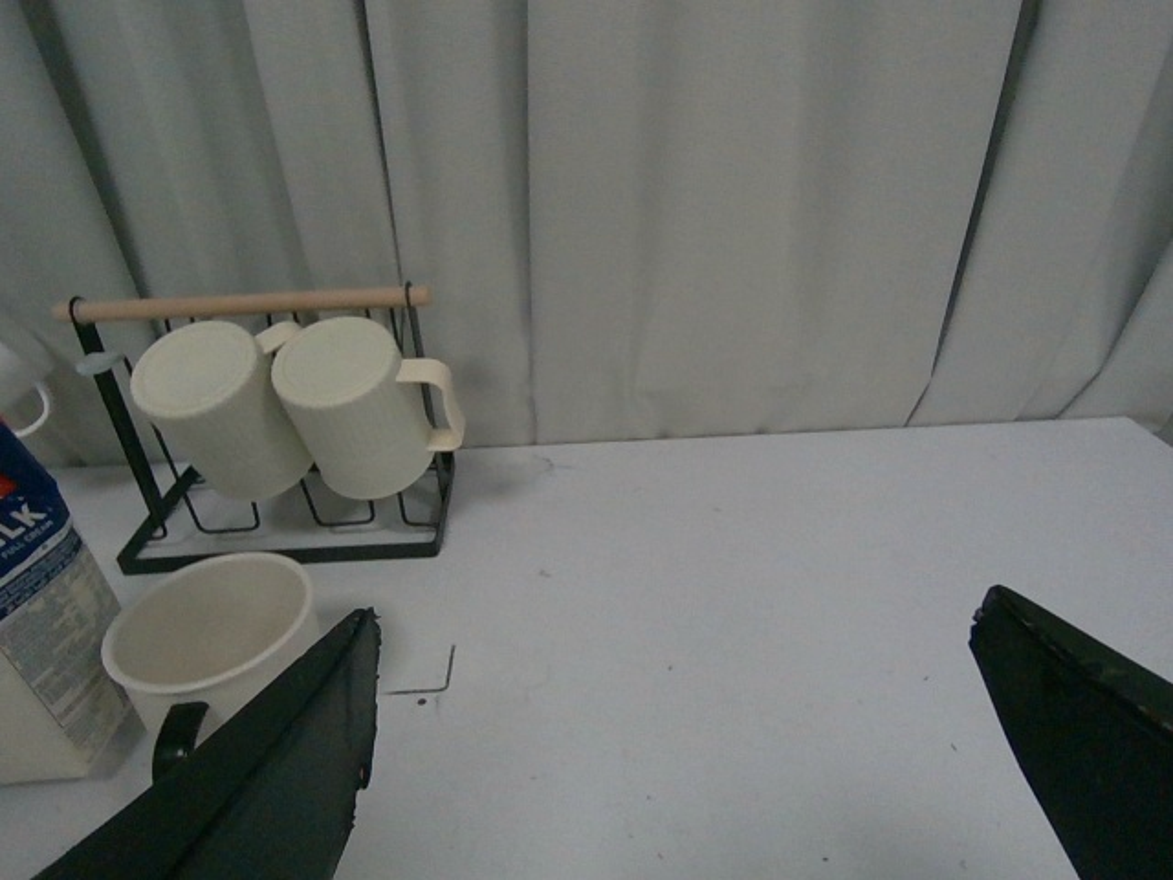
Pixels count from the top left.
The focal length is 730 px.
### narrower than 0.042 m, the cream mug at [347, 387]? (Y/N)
N.

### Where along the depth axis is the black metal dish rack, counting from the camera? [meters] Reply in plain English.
Close to 0.533 m.

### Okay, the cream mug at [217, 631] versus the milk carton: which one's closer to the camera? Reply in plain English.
the milk carton

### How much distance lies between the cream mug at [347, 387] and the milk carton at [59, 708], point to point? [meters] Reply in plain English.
About 0.203 m apart.

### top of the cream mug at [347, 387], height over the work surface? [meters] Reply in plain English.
Its top is 0.165 m up.

